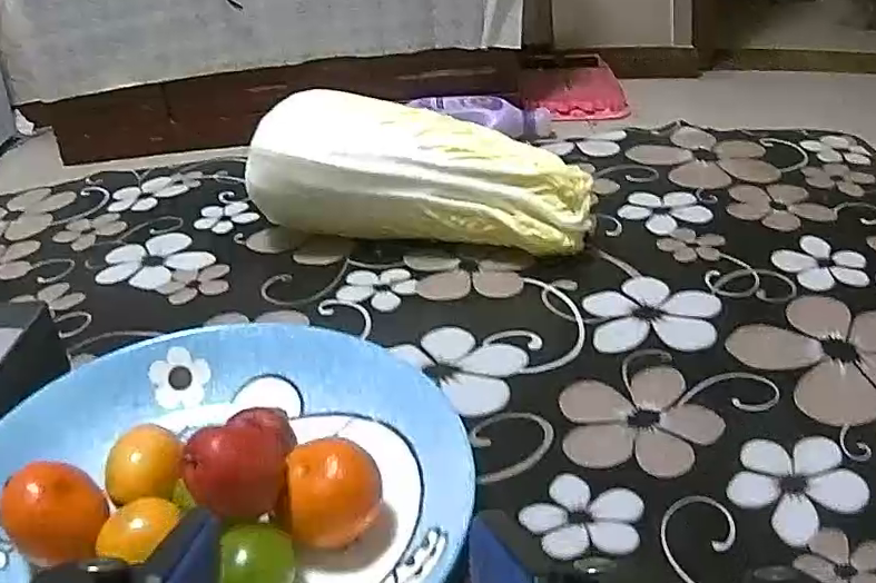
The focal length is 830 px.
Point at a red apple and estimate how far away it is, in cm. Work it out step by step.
Position in the image: (229, 465)
Opposite edges: (181, 465), (283, 475)
Span in the image = √((283 − 181)² + (475 − 465)²) = 102 px
True span ≈ 3.5 cm
Distance = focal length × true span ÷ span in the image = 830 × 3.5 ÷ 102 = 28.5 cm
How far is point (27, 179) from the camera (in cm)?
203.0
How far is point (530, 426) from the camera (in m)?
0.343
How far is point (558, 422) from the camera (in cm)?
34.3
